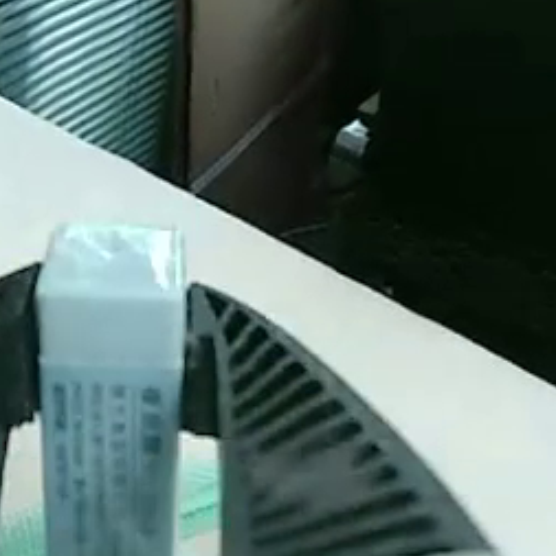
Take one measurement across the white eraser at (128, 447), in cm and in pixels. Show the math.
Real size ~ 1.7 cm
Endpoints: (42, 447), (179, 447)
Size in pixels = 179 - 42 = 137 px
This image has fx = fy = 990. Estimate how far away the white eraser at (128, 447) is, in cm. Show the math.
Distance from the camera = focal length * real size / size in pixels = 990 * 1.7 / 137 = 12.3 cm
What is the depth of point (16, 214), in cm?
55.1
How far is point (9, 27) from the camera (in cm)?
108.8
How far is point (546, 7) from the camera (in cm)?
58.8
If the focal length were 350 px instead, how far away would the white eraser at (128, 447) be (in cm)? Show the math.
Distance from the camera = focal length * real size / size in pixels = 350 * 1.7 / 137 = 4.3 cm
